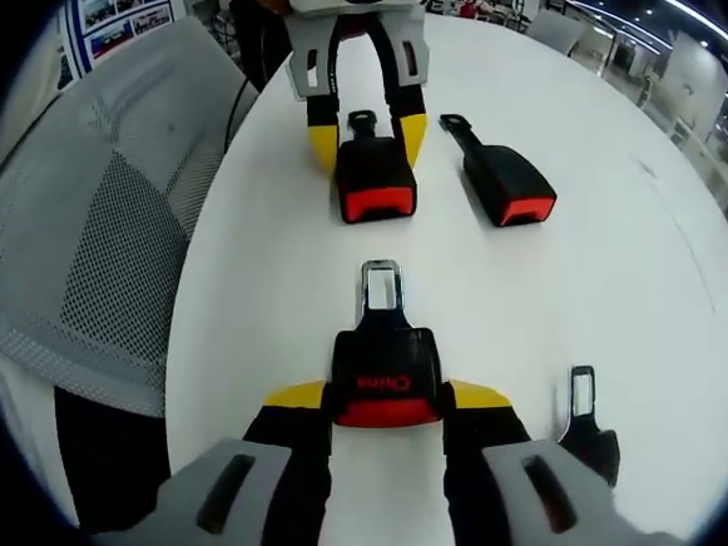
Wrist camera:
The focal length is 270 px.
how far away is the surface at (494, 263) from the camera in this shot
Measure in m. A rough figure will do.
Around 0.16 m
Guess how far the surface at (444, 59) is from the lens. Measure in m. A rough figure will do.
Around 0.35 m
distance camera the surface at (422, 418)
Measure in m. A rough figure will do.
Around 0.10 m
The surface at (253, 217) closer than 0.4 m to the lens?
Yes
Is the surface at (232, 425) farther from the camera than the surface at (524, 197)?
No
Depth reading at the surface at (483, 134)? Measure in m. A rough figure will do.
Around 0.22 m
